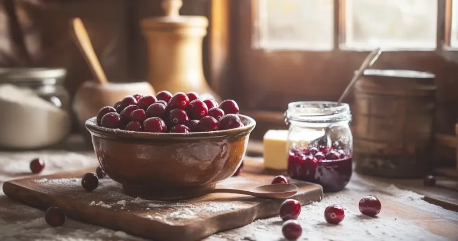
When the metal spoon in jar at pixel (344, 94) and the brown glazed bowl at pixel (169, 159) are compared by distance to the camera, the closer is the brown glazed bowl.
The jar of red jam at pixel (318, 144) measures 7.4 centimeters across.
The distance from the camera to the pile of cranberries is 87.8 centimeters.
The wooden barrel appears at a camera distance of 102.4 centimeters.
